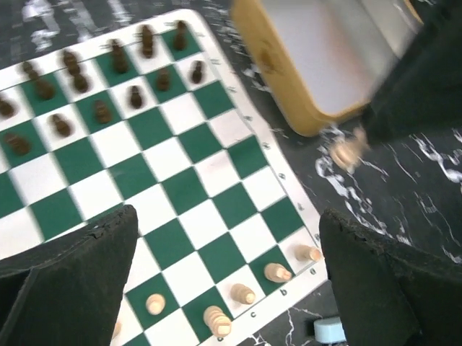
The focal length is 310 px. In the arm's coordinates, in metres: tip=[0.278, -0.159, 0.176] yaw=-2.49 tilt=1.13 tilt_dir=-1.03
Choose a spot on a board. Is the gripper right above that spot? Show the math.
Board: at (183, 158)
Spot straight below the gripper: (190, 233)
Gap right in the image: about -0.010 m
Gap up in the image: about 0.073 m
Image right, in the arm's axes = (cos(yaw), sin(yaw)) = (cos(-2.49), sin(-2.49)) = (-0.795, -0.606)
Image up, in the arm's axes = (-sin(yaw), cos(yaw)) = (0.606, -0.795)
Move = gap right * image right + gap up * image up = -0.010 * (-0.795, -0.606) + 0.073 * (0.606, -0.795) = (0.052, -0.052) m
New position = tip + move = (0.278, -0.159) + (0.052, -0.052) = (0.330, -0.211) m
Distance to move = sqrt(0.052^2 + (-0.052)^2) = 0.074 m
Lined up (within 0.02 m)? 0.074 >= 0.02, so no
